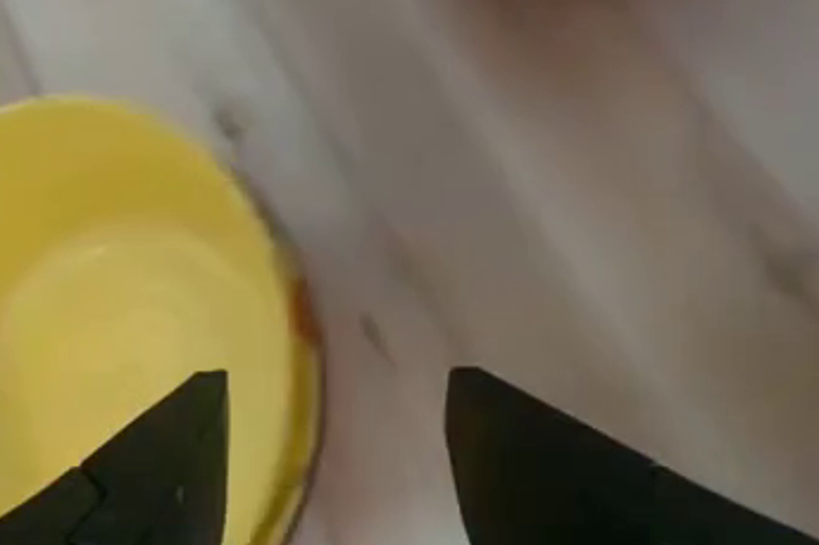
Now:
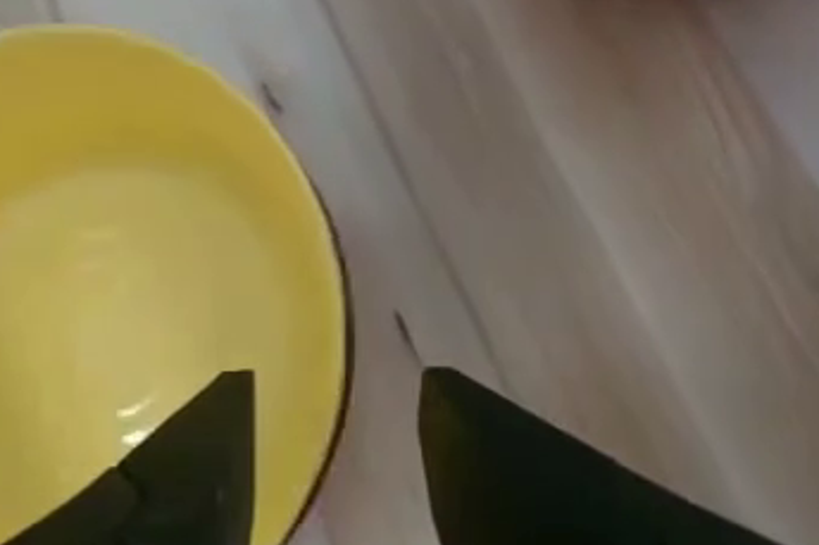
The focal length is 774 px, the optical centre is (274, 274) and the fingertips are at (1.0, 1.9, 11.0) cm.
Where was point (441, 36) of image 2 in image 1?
[376, 43]
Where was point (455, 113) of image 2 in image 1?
[397, 118]
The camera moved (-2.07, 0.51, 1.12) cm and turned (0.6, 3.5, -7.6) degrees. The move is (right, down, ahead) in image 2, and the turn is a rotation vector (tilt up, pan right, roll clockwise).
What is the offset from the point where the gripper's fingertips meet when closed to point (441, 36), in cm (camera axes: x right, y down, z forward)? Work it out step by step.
In image 1: (376, 43)
Lens distortion: small
Corrected for the turn = (376, 43) rotated by (-0.6, -3.5, 7.6) degrees = (357, 66)
Disparity in x = 357 - 441 = -84 px
Pixels from centre = 357 - 274 = 83 px
Depth = (focal length × move right - pixels from centre × move ahead) / disparity = (774 × (-2.07) - 83 × 1.12) / (-84) = (-1602.18 - 92.96) / (-84) = -1695.14 / (-84) = 20.2 cm
Right of the camera = (x - centre x) × depth / focal length = (441 - 274) × 20.2 / 774 = 4.4 cm
Down from the camera = (y - centre y) × depth / focal length = (36 - 274) × 20.2 / 774 = -6.2 cm
Offset = (right, down, depth) - fingertips = (4.4, -6.2, 20.2) - (1.0, 1.9, 11.0) = (3.4, -8.1, 9.2) cm
If I closed now, would that point be between the fingertips? no
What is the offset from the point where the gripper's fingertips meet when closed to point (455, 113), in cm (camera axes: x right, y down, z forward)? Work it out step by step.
In image 1: (397, 118)
Lens distortion: small
Corrected for the turn = (397, 118) rotated by (-0.6, -3.5, 7.6) degrees = (368, 142)
Disparity in x = 368 - 455 = -87 px
Pixels from centre = 368 - 274 = 94 px
Depth = (focal length × move right - pixels from centre × move ahead) / disparity = (774 × (-2.07) - 94 × 1.12) / (-87) = (-1602.18 - 105.28) / (-87) = -1707.46 / (-87) = 19.6 cm
Right of the camera = (x - centre x) × depth / focal length = (455 - 274) × 19.6 / 774 = 4.6 cm
Down from the camera = (y - centre y) × depth / focal length = (113 - 274) × 19.6 / 774 = -4.1 cm
Offset = (right, down, depth) - fingertips = (4.6, -4.1, 19.6) - (1.0, 1.9, 11.0) = (3.6, -6.0, 8.6) cm
If I closed now, would that point be between the fingertips? no
